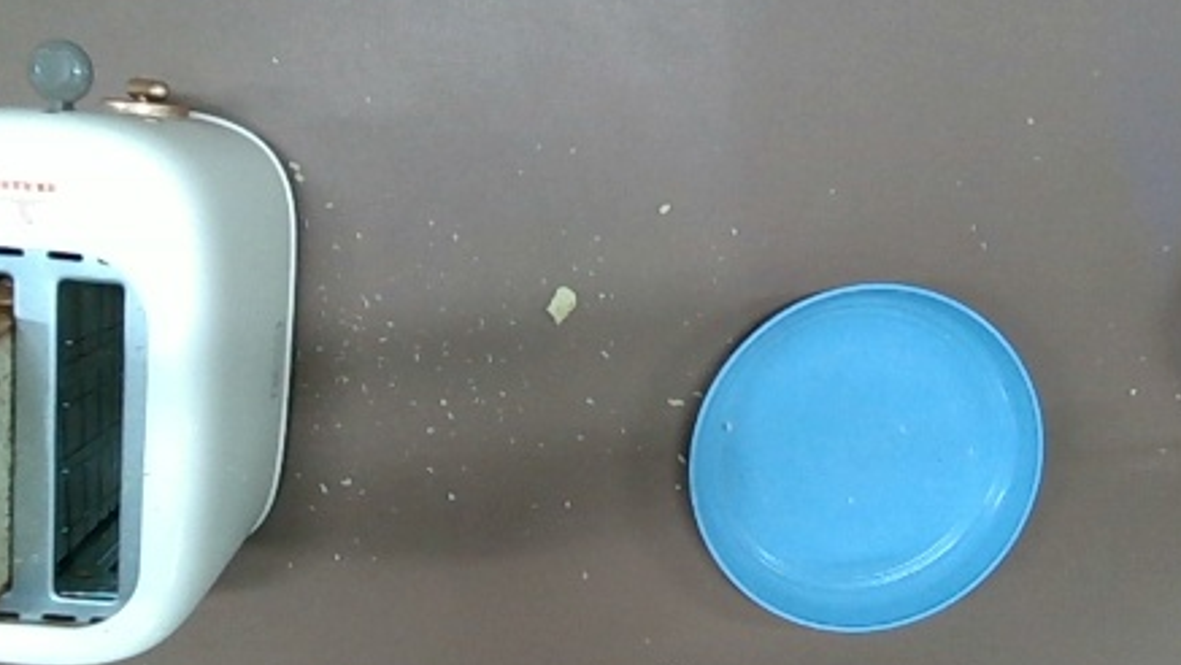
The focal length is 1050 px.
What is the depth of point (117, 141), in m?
0.390
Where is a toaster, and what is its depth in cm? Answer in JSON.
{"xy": [139, 217], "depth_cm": 38.9}
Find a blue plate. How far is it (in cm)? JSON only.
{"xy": [866, 460], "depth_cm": 58.9}
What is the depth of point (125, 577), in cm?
41.1
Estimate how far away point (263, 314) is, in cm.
48.5
